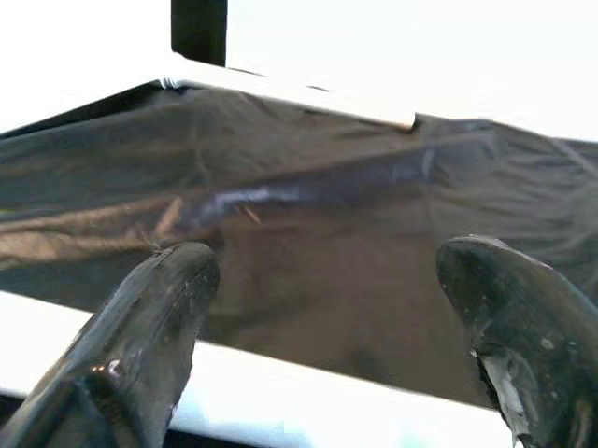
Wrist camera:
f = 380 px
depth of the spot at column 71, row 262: 192 mm.
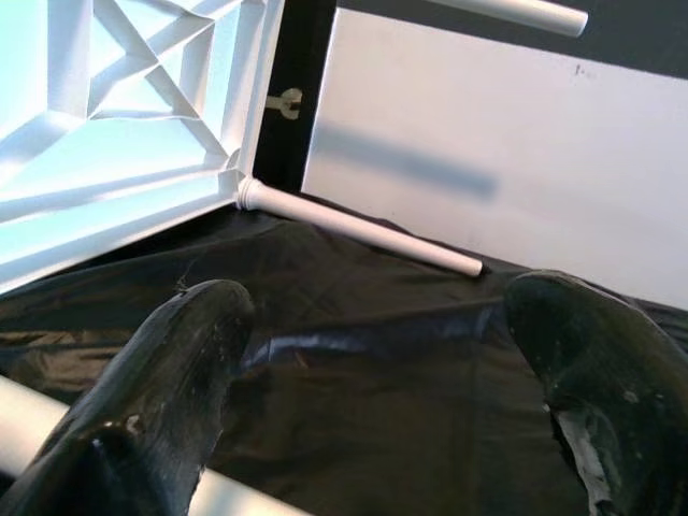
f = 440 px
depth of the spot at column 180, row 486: 68 mm.
